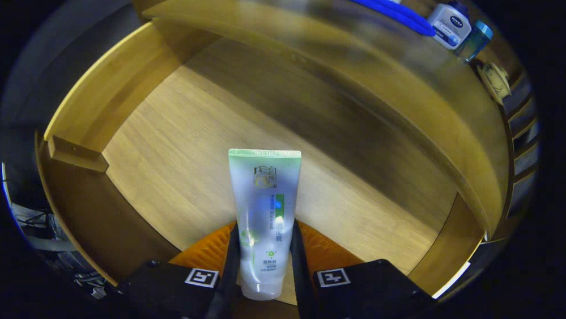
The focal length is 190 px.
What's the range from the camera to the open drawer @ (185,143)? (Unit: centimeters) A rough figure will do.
17 cm
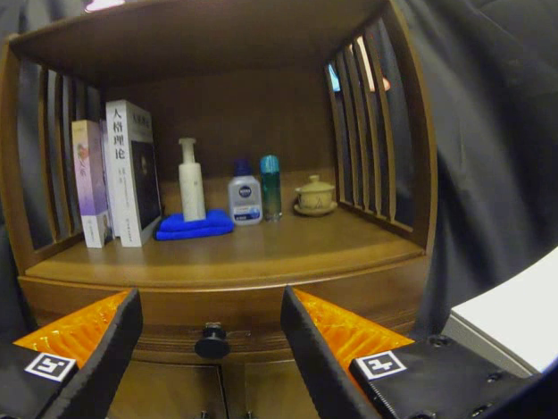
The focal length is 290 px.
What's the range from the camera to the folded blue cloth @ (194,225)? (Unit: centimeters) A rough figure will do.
48 cm
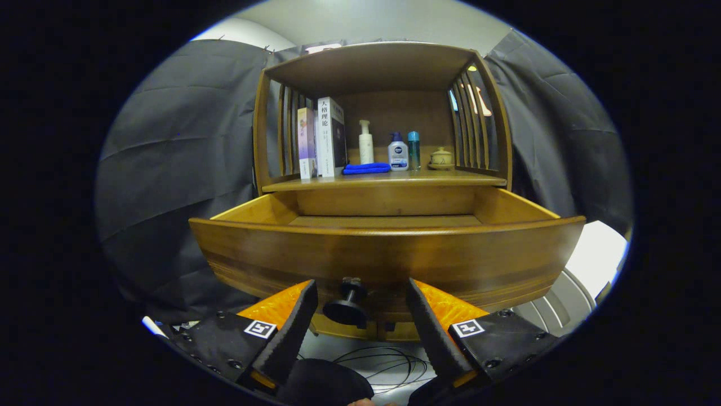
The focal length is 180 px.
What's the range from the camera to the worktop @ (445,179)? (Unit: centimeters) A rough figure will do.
32 cm
